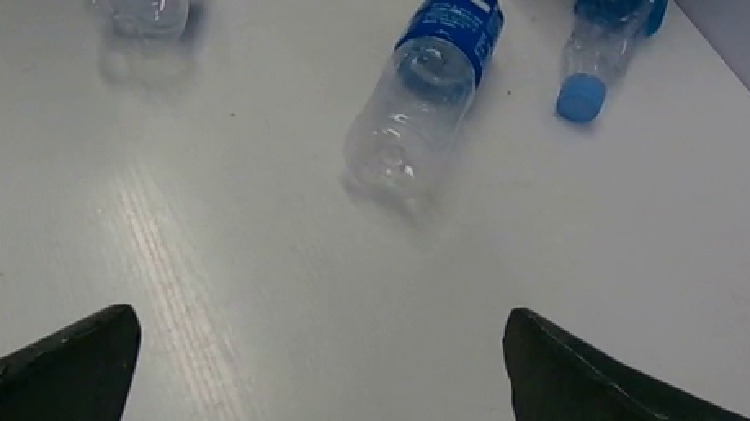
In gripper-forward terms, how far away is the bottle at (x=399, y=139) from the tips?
Around 0.251 meters to go.
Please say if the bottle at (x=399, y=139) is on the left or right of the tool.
I'd say right.
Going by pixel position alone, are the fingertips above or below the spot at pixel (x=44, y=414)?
The fingertips appear above the spot at pixel (x=44, y=414) in the photo.
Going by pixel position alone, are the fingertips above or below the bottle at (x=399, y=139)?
The fingertips appear below the bottle at (x=399, y=139) in the frame.
